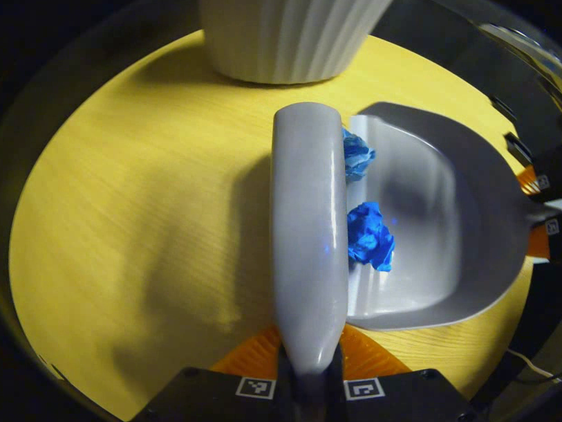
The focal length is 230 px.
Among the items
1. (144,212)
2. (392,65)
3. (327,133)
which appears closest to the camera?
(327,133)

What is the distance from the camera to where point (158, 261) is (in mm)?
151

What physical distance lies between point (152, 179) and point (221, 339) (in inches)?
6.27

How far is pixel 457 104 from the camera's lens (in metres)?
0.230

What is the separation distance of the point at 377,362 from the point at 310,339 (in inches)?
1.40

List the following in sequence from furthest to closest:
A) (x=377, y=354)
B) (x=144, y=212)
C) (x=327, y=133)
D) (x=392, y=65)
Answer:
(x=392, y=65) > (x=144, y=212) > (x=327, y=133) > (x=377, y=354)

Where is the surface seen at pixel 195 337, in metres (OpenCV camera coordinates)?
(-0.069, 0.105, 0.133)

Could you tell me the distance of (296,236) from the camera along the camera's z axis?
9.9cm

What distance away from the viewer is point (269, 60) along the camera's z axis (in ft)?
0.550

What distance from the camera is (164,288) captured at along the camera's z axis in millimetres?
145

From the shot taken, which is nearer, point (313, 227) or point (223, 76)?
point (313, 227)

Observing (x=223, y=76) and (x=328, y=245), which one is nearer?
(x=328, y=245)

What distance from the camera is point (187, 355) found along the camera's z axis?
0.127 meters

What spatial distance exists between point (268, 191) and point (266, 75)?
14.6 cm

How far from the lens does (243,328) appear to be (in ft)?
0.450

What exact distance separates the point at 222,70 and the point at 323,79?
0.393ft

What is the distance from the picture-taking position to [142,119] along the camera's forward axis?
0.655ft

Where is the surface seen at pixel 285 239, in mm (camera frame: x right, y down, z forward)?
(2, 15, 99)

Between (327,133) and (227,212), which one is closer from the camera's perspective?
(327,133)

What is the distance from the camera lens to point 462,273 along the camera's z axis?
0.141m

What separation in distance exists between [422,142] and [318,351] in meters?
0.226

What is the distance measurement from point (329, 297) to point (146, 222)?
0.156m

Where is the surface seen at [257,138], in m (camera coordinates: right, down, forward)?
(-0.022, -0.073, 0.188)
